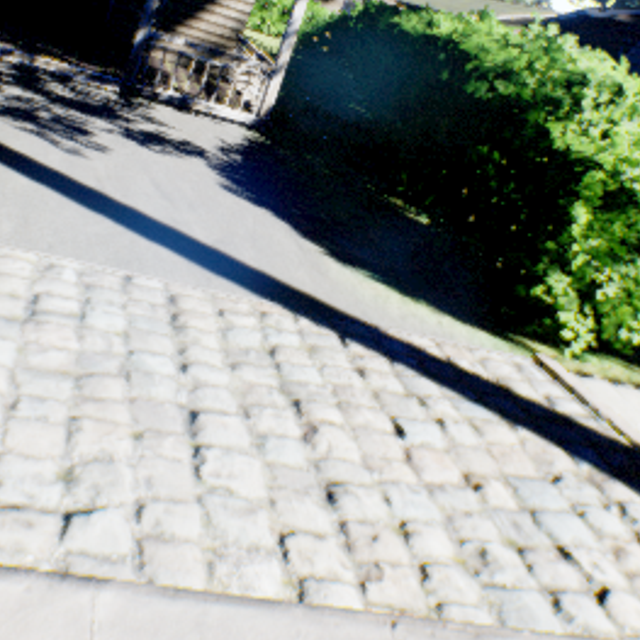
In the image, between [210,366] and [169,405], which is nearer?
[169,405]

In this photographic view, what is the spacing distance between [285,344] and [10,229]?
2477 mm

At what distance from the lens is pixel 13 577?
11.1ft

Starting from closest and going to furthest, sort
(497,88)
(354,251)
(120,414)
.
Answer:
(120,414)
(497,88)
(354,251)

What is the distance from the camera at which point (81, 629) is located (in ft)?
10.9

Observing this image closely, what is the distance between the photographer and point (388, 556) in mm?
4385

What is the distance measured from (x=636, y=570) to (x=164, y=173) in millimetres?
6458

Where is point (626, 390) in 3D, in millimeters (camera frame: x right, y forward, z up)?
(2811, 7674, -548)

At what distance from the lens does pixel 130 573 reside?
3644 mm

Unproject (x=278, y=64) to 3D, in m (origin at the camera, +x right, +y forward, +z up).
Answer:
(-0.75, 13.29, 4.60)

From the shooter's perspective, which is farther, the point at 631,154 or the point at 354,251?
the point at 354,251

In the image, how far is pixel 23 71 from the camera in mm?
11798

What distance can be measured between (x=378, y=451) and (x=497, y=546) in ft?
2.80

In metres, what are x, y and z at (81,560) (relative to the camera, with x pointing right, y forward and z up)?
(-1.02, 3.59, -0.97)

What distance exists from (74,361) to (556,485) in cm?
326

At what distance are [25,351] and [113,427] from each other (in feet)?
2.68

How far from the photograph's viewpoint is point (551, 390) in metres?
7.21

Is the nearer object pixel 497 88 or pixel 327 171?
pixel 497 88

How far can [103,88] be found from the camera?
1264 centimetres

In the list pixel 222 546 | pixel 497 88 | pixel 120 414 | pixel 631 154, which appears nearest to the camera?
pixel 222 546

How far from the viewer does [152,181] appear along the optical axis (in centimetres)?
885

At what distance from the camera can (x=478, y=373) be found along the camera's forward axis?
22.9 feet

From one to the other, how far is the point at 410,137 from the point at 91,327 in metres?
8.86
